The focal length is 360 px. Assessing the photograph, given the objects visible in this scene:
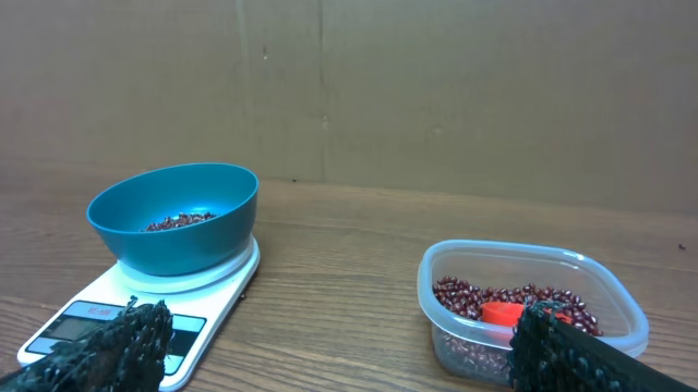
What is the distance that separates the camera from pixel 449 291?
333 millimetres

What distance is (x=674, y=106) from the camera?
492mm

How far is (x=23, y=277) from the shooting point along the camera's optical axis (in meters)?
0.409

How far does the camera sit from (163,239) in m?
0.306

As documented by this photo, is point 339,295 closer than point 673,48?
Yes

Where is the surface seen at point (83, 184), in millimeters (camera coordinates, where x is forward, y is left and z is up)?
(658, 493, 18)

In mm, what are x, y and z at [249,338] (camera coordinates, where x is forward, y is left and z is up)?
(328, 90, -134)

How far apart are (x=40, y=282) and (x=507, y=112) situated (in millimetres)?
655

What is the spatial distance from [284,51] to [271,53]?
0.076ft

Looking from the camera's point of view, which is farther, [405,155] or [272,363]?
[405,155]

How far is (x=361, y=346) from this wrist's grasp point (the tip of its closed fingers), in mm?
247

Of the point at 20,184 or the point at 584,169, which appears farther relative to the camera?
the point at 20,184

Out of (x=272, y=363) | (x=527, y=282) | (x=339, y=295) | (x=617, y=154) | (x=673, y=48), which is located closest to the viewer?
(x=272, y=363)

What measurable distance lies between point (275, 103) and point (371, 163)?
19.7 cm

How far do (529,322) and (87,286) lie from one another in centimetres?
41.6

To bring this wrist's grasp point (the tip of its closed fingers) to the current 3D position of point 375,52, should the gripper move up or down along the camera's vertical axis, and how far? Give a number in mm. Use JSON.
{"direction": "up", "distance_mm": 254}

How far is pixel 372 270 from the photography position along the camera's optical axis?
1.379 ft

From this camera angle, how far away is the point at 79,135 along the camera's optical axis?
0.737m

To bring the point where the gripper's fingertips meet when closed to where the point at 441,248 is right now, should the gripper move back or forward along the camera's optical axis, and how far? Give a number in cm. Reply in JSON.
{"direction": "forward", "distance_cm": 23.4}

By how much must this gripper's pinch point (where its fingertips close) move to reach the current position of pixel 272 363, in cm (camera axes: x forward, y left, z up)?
(20.9, 6.4, -11.1)

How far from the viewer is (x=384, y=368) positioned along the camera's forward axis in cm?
29.9

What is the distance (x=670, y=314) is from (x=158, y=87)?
80.2 centimetres

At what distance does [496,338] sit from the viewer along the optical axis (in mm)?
240

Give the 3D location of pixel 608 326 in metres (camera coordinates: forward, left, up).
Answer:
(0.278, -0.208, -0.105)

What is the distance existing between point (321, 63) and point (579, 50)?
1.233 ft

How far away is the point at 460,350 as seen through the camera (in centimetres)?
26.7

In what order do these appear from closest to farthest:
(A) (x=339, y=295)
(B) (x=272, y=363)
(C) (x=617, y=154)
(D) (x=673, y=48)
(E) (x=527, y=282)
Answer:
1. (B) (x=272, y=363)
2. (E) (x=527, y=282)
3. (A) (x=339, y=295)
4. (D) (x=673, y=48)
5. (C) (x=617, y=154)
